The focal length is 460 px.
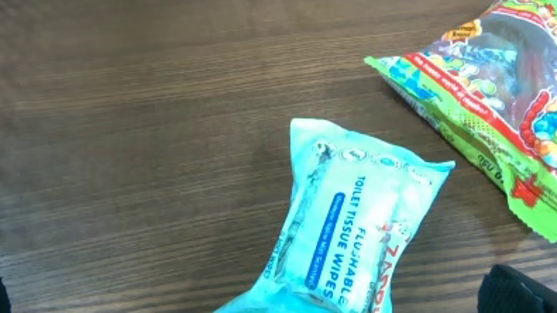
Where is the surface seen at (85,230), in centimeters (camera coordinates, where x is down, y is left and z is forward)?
(3.8, 10.0, 23.2)

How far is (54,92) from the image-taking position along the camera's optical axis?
287mm

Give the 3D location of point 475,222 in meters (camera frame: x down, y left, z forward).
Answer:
(0.034, -0.101, 0.245)

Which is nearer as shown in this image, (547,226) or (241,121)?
(547,226)

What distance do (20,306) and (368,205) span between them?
0.546 ft

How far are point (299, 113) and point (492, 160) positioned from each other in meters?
0.110

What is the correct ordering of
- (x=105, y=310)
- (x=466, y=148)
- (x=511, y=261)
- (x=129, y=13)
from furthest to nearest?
(x=129, y=13), (x=466, y=148), (x=511, y=261), (x=105, y=310)

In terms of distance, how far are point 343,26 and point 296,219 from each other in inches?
7.51

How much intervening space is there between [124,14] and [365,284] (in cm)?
26.9

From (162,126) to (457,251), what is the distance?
176 millimetres

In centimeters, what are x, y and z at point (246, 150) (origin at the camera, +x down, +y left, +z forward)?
(-0.4, 1.9, 26.7)

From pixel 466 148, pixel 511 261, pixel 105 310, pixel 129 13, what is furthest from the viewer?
pixel 129 13

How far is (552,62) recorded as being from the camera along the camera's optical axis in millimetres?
264

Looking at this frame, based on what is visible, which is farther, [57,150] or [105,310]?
[57,150]

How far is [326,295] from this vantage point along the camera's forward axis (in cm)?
17.6

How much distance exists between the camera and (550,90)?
25.5 centimetres

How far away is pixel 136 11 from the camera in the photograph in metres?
0.339

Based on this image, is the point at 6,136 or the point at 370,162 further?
the point at 6,136

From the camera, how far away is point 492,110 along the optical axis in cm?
25.5

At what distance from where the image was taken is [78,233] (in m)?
0.231

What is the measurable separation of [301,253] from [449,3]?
264 mm

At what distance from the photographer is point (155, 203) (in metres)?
0.243

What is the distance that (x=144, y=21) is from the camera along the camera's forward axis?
0.332 m
